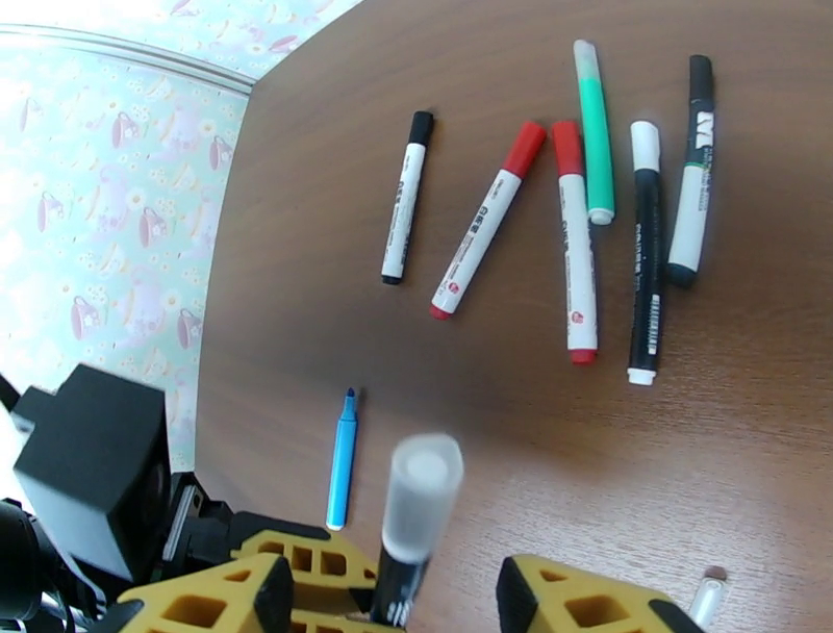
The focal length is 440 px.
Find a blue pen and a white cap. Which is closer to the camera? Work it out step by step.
Blue pen: pixel (345, 431), depth ~ 34.7 cm
White cap: pixel (426, 462), depth ~ 8.9 cm
Comparison: 8.9 < 34.7
Closer: white cap
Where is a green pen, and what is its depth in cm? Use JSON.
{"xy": [594, 117], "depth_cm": 21.2}
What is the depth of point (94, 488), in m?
0.075
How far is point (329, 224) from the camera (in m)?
0.408
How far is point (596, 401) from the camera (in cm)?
22.1
